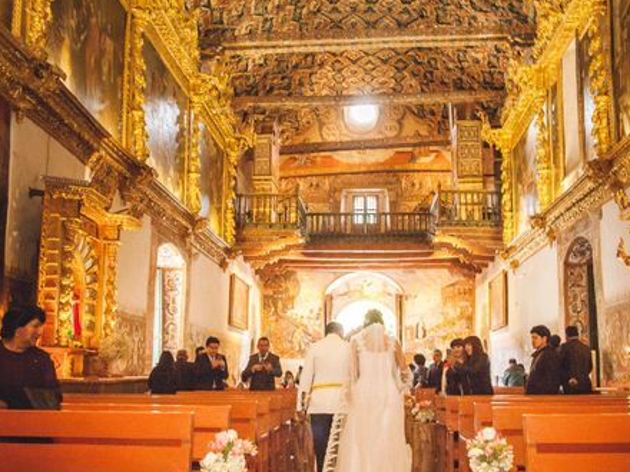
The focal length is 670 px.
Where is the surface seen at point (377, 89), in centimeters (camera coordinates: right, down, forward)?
(223, -518, 2413)

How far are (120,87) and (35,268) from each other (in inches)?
199

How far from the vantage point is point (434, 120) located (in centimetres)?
2679

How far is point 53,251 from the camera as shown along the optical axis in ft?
29.0

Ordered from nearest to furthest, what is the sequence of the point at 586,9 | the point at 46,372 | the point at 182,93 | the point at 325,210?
1. the point at 46,372
2. the point at 586,9
3. the point at 182,93
4. the point at 325,210

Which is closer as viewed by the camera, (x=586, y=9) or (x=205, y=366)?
(x=205, y=366)

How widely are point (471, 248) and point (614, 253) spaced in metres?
9.92

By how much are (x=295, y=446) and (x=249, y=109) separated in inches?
670

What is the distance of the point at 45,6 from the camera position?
9.43 metres

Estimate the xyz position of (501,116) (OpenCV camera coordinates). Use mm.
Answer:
(6134, -3913, 21974)

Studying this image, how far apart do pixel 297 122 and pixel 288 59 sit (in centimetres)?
430

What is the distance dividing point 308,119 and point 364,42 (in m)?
10.1

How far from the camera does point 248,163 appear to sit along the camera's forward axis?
2617 cm

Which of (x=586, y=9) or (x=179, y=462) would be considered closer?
(x=179, y=462)

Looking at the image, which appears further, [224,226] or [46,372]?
[224,226]

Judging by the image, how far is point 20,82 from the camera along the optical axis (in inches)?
341

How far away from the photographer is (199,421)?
5.24 m

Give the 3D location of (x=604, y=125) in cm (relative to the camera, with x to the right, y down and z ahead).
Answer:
(533, -204, 1219)

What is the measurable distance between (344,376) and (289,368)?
18.4 metres

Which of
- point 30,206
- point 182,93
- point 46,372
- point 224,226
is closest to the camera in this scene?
point 46,372

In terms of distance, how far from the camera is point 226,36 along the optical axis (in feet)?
62.8

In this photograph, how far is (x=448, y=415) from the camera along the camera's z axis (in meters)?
7.68

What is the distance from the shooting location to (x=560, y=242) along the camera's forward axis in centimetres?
1501
